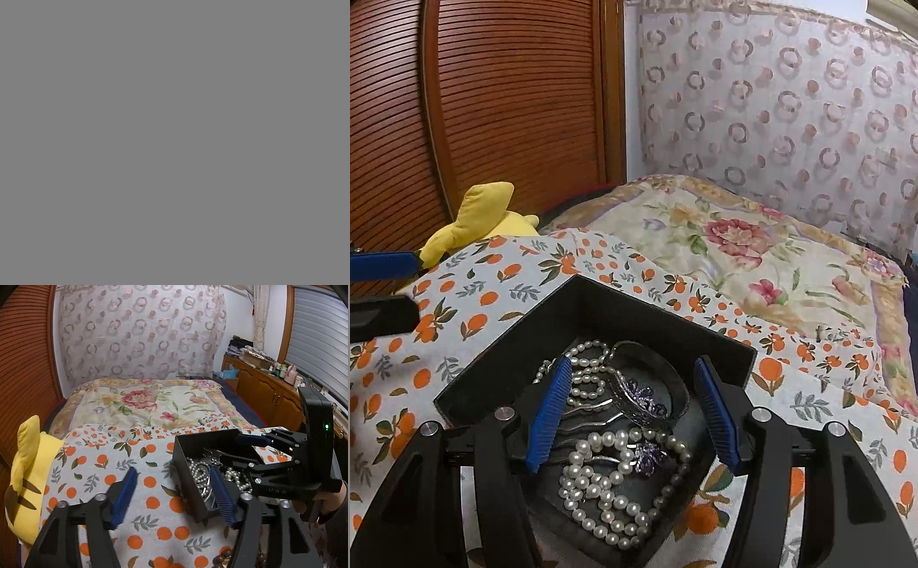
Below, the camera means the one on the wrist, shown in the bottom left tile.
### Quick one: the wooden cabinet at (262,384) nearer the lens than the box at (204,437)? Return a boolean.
false

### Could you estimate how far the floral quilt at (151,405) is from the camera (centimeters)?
about 94.3 cm

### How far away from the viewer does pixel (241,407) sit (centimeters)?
about 105.5 cm

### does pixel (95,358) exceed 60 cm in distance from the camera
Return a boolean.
true

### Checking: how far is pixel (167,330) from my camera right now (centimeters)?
about 158.9 cm

